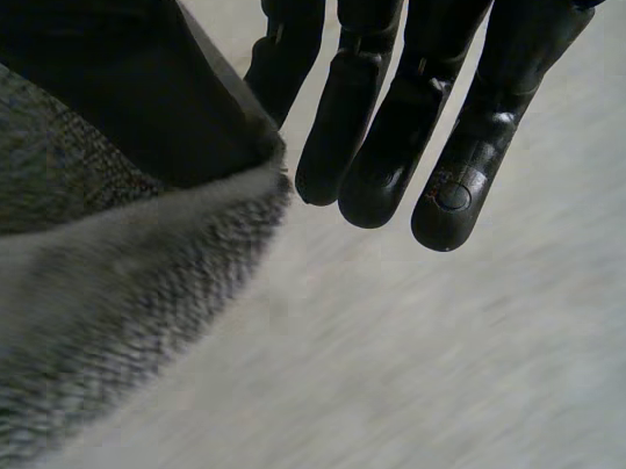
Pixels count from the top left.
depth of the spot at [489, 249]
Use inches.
~25.9 inches

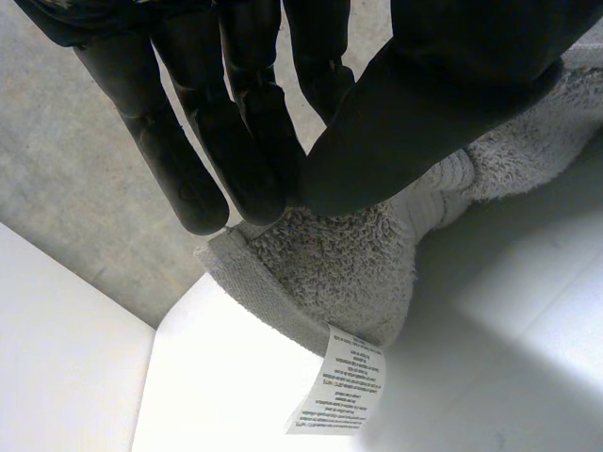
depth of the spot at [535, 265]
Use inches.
~7.3 inches

